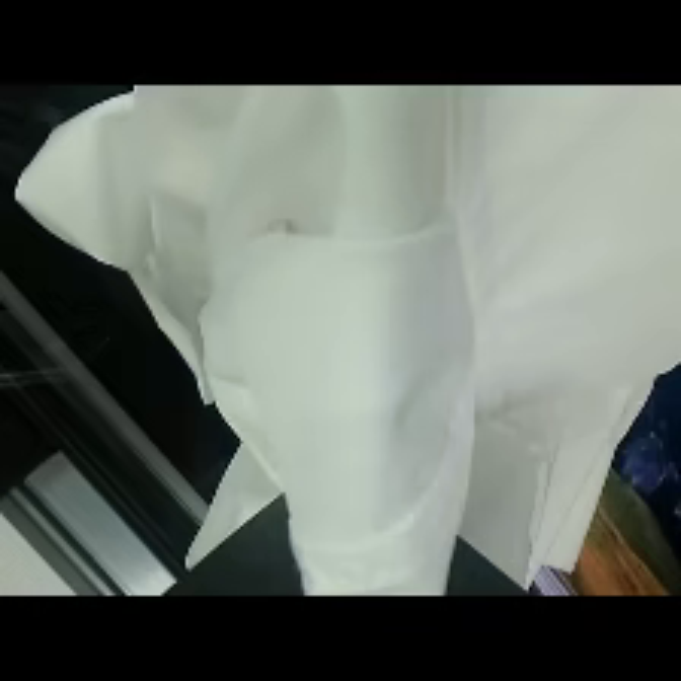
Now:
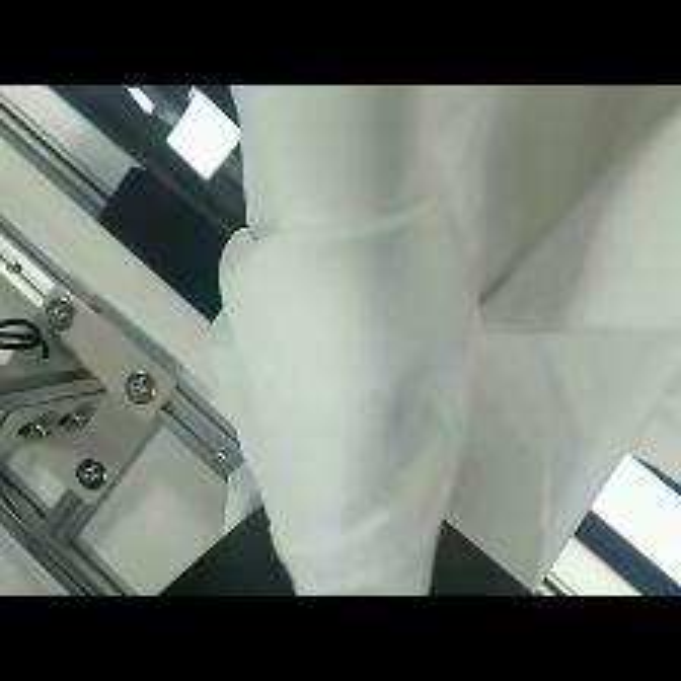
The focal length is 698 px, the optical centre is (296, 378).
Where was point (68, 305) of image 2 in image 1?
out of view
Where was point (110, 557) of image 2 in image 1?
out of view
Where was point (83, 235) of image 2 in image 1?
out of view
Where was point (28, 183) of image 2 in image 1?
out of view
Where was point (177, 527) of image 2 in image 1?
out of view
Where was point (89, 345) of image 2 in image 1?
out of view
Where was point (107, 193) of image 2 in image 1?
out of view
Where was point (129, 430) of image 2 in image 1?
out of view
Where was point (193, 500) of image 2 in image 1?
out of view
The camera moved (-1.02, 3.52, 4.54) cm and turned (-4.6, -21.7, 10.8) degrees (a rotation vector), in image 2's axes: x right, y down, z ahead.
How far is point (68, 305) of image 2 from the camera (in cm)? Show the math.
In image 1: out of view, so can't triangulate
Depth by eye ~ 40.9 cm
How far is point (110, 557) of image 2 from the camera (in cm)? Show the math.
In image 1: out of view, so can't triangulate
Depth by eye ~ 44.1 cm
